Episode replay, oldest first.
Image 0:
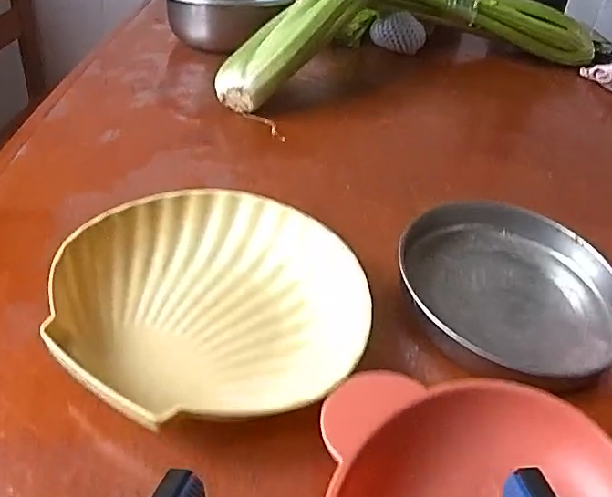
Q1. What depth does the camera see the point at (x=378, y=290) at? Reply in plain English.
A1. From the lens, the point at (x=378, y=290) is about 29.8cm away.

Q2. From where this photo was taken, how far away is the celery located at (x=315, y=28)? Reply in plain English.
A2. Along the camera's viewing axis, the celery located at (x=315, y=28) is 44.9cm out.

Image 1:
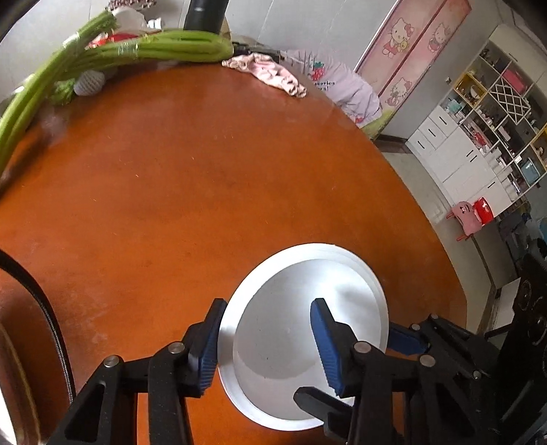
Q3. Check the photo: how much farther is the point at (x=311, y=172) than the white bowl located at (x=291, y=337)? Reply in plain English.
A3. Along the optical axis, the point at (x=311, y=172) lies beyond the white bowl located at (x=291, y=337) by 14.7cm.

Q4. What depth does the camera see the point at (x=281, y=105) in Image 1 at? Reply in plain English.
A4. The photo places the point at (x=281, y=105) in Image 1 at a depth of 37.3cm.

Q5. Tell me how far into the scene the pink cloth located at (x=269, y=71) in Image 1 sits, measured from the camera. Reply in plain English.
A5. The camera sees the pink cloth located at (x=269, y=71) in Image 1 at a depth of 41.1cm.

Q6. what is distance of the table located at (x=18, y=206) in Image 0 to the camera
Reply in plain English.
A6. The table located at (x=18, y=206) in Image 0 has a depth from the camera of 32.9cm.

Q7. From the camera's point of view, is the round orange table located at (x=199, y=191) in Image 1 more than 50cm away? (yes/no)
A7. no

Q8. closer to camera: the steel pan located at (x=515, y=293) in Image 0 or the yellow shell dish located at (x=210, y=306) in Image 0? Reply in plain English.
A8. The nearer to the camera, of the steel pan located at (x=515, y=293) in Image 0 and the yellow shell dish located at (x=210, y=306) in Image 0, is the yellow shell dish.

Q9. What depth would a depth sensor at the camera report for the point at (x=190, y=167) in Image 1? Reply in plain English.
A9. The camera sees the point at (x=190, y=167) in Image 1 at a depth of 22.9cm.

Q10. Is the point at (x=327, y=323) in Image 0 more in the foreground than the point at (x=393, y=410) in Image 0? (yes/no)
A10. no

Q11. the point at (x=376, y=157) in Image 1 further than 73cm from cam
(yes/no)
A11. no

